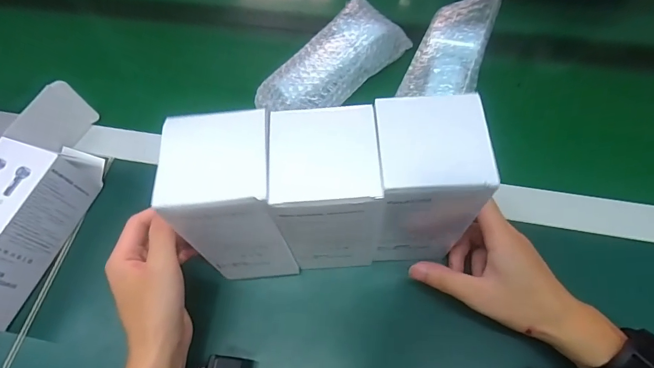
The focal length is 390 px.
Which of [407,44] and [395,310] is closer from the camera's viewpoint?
[395,310]

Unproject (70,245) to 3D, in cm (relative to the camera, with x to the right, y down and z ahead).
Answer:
(-27.1, 6.5, 41.3)

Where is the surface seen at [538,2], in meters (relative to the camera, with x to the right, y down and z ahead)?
(0.331, -0.283, 0.614)

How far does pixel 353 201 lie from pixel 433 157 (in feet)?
0.193

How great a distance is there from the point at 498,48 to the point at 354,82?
1.176 ft

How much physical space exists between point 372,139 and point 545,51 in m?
0.527

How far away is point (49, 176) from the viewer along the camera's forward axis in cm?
37.6

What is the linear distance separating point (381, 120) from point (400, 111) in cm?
1.5

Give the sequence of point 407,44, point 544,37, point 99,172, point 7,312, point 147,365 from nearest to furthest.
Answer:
1. point 147,365
2. point 7,312
3. point 99,172
4. point 407,44
5. point 544,37

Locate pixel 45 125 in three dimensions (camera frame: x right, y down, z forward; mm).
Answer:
(-307, -64, 428)

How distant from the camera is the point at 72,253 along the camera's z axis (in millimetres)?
414

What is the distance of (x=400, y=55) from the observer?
0.492 m

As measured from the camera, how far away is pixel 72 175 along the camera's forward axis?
1.317 feet

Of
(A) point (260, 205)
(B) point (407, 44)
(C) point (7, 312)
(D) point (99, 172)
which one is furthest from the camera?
(B) point (407, 44)

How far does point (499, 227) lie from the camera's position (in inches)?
12.66

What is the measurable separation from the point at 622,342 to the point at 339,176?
9.77 inches

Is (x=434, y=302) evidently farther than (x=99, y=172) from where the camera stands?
No

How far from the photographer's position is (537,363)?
33.7cm

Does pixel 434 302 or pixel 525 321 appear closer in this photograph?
pixel 525 321

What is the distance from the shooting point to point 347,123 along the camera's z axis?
26.4 cm

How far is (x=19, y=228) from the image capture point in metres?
0.362

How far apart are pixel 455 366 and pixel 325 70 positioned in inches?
12.79

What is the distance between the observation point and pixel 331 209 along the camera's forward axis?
24.9 cm
